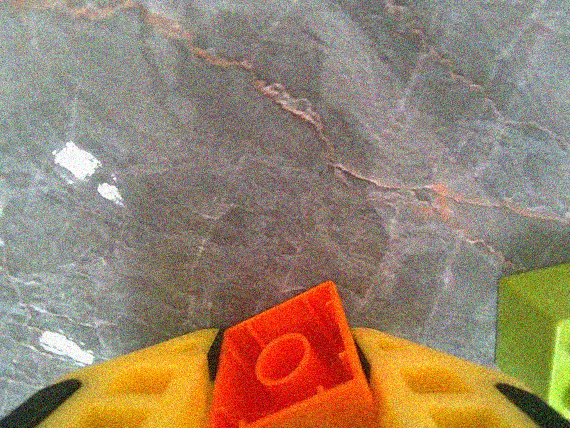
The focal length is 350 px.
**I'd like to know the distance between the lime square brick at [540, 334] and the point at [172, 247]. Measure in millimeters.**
88 mm.

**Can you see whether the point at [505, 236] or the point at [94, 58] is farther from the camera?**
The point at [505, 236].

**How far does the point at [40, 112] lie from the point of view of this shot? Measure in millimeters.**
69 mm.

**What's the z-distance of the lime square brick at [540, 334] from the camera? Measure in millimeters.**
81 mm.

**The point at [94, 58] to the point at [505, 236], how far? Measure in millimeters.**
101 mm.

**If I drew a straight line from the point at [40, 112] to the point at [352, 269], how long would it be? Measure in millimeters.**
76 mm.

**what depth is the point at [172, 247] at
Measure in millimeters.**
81 mm.

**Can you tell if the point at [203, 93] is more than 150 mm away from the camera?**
No.

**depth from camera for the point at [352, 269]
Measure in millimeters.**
88 mm.

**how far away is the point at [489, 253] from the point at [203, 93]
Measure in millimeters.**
79 mm.

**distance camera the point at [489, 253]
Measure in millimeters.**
89 mm.

